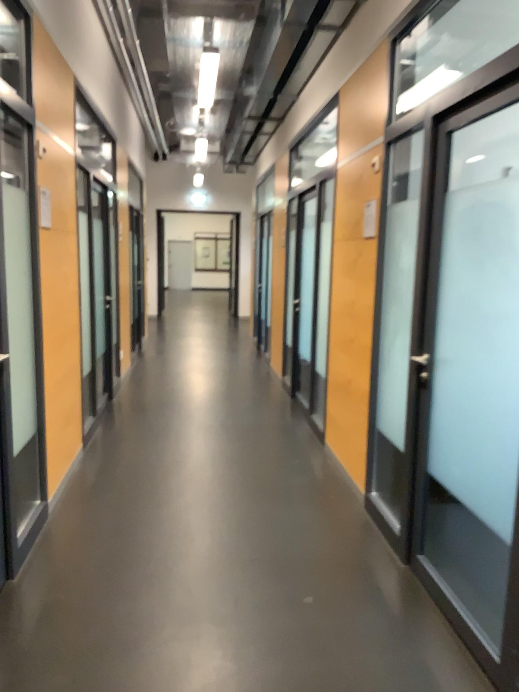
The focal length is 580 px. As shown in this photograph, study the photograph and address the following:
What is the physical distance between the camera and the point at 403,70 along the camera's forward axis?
3.53 metres

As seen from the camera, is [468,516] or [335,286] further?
[335,286]

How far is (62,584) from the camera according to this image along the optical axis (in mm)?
2561

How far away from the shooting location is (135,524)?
315 centimetres

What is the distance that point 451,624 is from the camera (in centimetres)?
235

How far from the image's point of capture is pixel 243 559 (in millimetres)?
2818

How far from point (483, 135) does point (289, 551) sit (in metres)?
2.75

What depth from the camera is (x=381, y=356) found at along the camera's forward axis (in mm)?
3174

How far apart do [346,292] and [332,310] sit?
0.27 metres

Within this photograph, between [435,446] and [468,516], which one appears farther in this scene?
[468,516]

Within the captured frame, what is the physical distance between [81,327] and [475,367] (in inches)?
109

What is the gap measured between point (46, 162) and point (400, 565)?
2868 millimetres

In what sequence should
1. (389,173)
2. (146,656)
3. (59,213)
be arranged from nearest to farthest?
(146,656) < (389,173) < (59,213)

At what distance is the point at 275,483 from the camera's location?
3.79m

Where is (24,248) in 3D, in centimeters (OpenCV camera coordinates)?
(-111, -45, 274)

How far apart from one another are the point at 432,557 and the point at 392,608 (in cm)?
60

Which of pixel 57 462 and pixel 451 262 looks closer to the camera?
pixel 451 262

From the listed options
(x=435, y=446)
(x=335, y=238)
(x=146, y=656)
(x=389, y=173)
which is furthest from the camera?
(x=335, y=238)

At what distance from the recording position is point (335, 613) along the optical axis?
2408 mm

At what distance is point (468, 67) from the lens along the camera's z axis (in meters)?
3.38

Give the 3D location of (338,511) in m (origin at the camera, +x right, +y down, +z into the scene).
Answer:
(0.45, 0.98, 3.42)

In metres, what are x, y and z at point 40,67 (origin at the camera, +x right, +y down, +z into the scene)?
(-1.13, -1.42, 3.01)

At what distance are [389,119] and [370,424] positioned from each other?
1.69 meters
